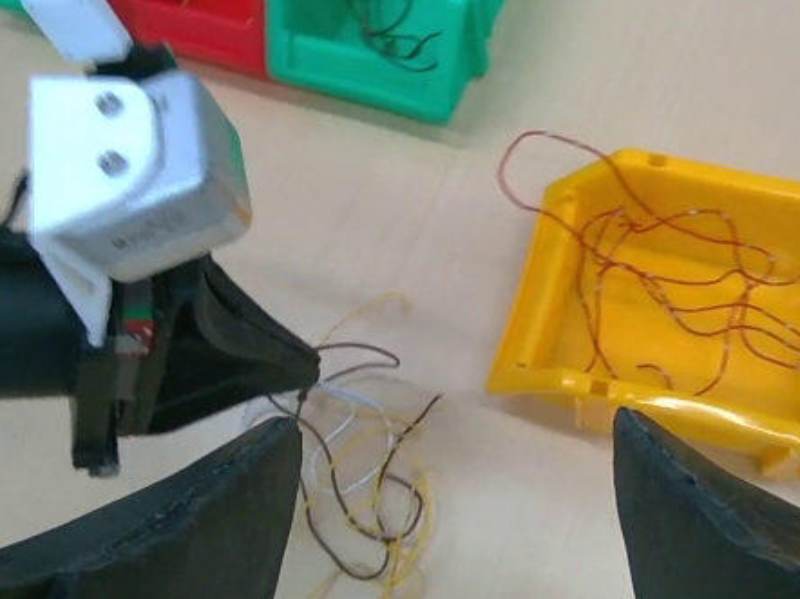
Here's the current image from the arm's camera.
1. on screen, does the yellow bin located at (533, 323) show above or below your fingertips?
above
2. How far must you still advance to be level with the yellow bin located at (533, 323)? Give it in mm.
~148 mm
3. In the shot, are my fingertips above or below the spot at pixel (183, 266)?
below
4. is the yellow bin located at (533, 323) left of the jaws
nope
